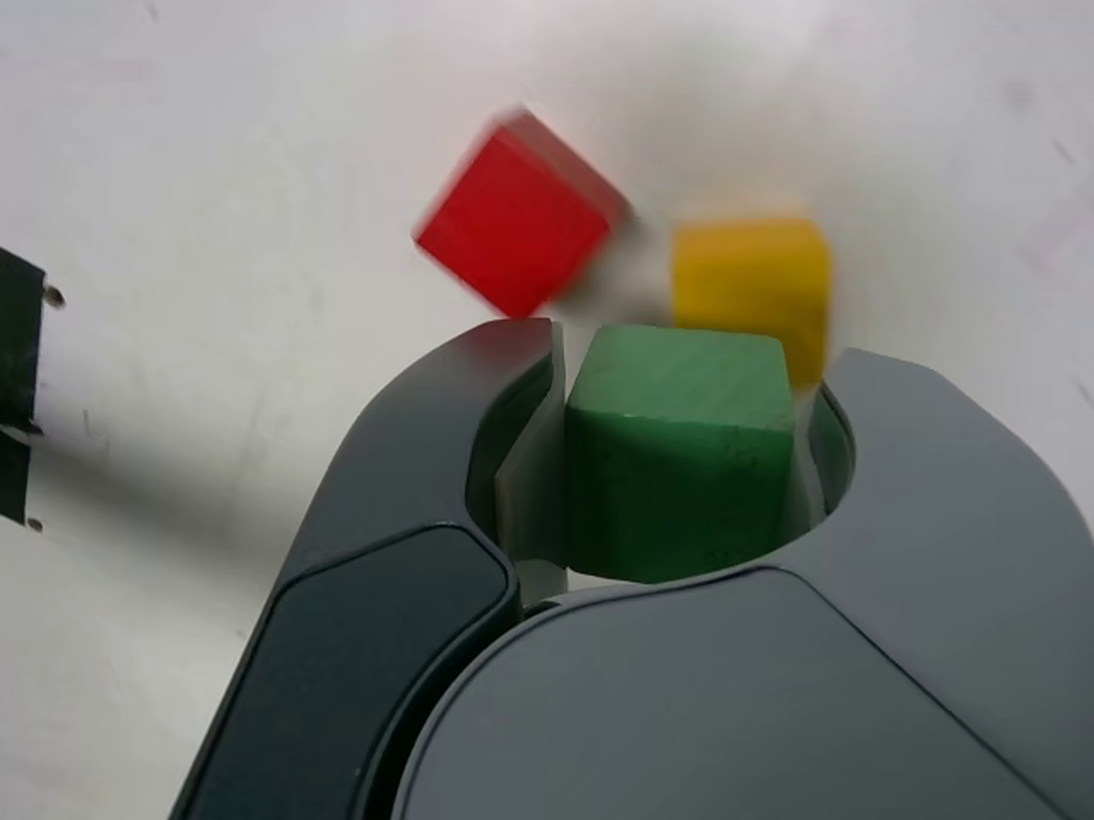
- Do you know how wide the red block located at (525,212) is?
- 3.7 centimetres
